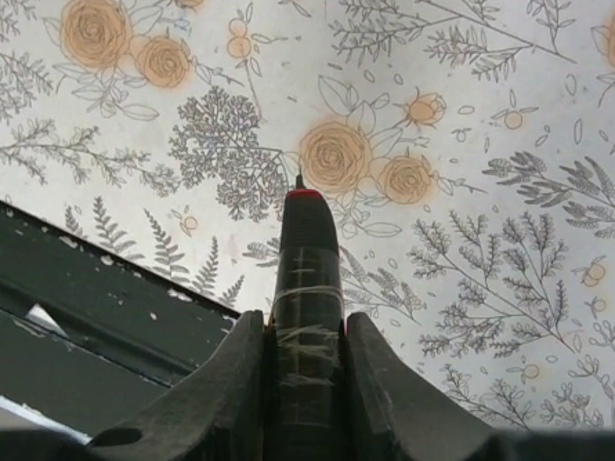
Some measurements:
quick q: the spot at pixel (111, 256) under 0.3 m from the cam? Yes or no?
no
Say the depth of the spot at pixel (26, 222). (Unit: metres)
0.357 m
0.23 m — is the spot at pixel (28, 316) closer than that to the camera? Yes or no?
no
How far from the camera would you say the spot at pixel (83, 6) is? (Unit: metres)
0.325 m
